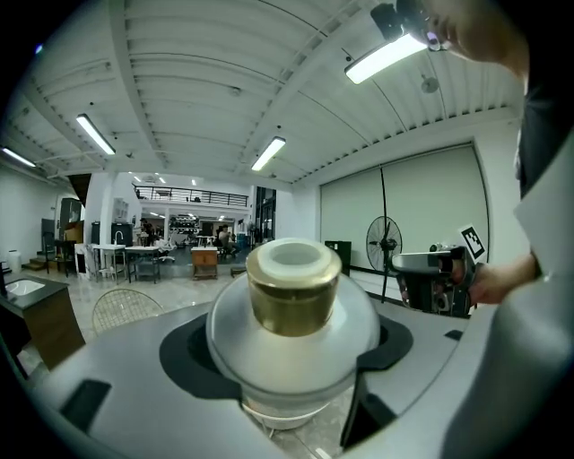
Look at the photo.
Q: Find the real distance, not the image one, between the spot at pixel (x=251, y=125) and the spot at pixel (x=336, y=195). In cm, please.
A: Approximately 254.7 centimeters.
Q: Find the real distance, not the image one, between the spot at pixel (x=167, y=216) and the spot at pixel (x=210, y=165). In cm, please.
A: Approximately 519.5 centimeters.
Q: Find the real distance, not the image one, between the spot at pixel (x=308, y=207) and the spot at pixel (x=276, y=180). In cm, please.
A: Approximately 140.9 centimeters.
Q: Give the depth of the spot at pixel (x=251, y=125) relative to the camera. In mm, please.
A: Approximately 1919 millimeters.
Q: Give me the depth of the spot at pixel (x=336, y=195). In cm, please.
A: Approximately 340.4 centimeters.
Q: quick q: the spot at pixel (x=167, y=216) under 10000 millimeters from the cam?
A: Yes.
